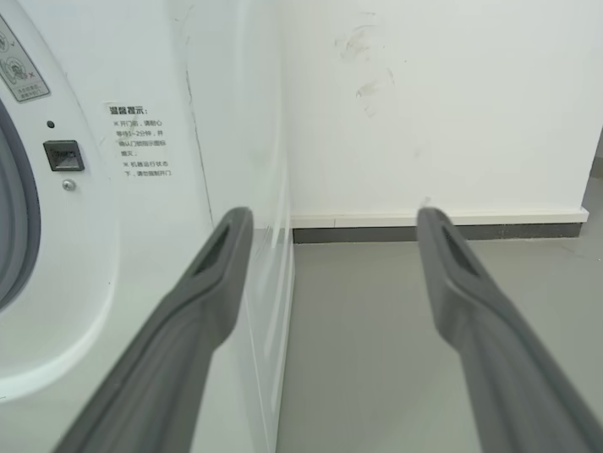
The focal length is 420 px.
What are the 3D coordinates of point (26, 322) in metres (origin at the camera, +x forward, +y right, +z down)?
(0.393, -0.247, 0.086)

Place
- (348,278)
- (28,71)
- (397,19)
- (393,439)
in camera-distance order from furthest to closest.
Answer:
1. (348,278)
2. (397,19)
3. (393,439)
4. (28,71)

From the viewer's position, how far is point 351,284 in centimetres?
90.5

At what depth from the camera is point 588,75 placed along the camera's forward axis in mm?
795

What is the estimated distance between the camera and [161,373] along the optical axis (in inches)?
2.80

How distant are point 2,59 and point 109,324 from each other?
0.208 meters

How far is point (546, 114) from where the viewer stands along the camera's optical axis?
0.842m

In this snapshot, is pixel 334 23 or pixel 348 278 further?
pixel 348 278

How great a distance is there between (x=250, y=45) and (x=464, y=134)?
1.974ft

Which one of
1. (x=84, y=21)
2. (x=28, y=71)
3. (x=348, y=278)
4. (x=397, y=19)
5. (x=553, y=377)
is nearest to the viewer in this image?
(x=553, y=377)

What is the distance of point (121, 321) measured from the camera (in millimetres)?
351

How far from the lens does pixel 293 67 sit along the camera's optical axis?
833 mm

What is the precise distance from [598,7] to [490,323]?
3.125ft

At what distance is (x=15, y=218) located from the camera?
0.327 m

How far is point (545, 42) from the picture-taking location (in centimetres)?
76.9

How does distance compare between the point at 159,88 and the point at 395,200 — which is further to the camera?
the point at 395,200

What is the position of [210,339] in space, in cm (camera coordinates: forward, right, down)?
(8.5, -1.8, 2.2)

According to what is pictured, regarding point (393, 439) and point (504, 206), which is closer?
point (393, 439)

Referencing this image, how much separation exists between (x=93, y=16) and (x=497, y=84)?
807mm

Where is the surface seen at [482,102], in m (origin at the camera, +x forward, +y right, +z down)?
(0.841, 0.382, -0.261)

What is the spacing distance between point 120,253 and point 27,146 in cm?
9.8

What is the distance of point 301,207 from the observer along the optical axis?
3.310ft

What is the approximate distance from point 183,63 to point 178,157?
5.8 cm
